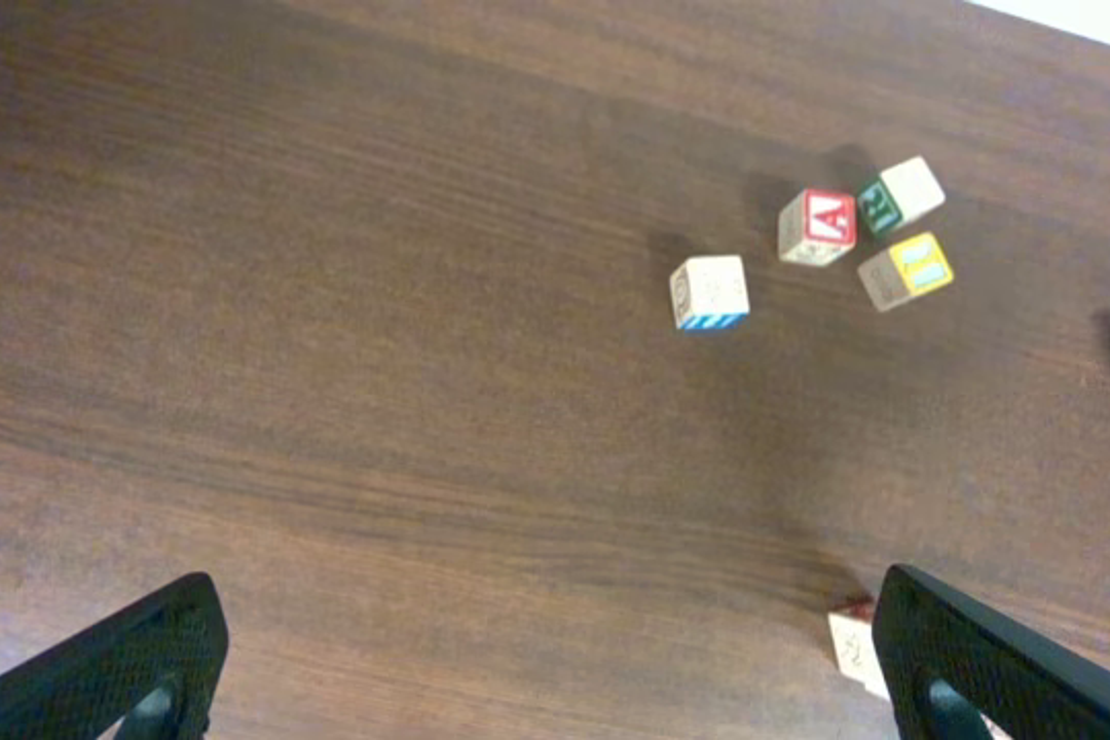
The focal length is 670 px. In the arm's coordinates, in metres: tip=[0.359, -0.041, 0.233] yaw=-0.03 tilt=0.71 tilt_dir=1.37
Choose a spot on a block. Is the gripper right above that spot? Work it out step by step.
Block: pixel (710, 299)
Spot straight below the gripper: (483, 554)
Gap right in the image ≈ 0.110 m
Gap up in the image ≈ 0.128 m
Image right, in the arm's axes = (cos(yaw), sin(yaw)) = (cos(-0.03), sin(-0.03)) = (1.000, -0.030)
Image up, in the arm's axes = (-sin(yaw), cos(yaw)) = (0.030, 1.000)
Move = gap right × image right + gap up × image up = 0.110 × (1.000, -0.030) + 0.128 × (0.030, 1.000) = (0.114, 0.125) m
Target = tip + move = (0.359, -0.041) + (0.114, 0.125) = (0.473, 0.084) m
Length of the move = √(0.114² + 0.125²) = 0.169 m
Lined up (within 0.02 m)? 0.169 ≥ 0.02, so no
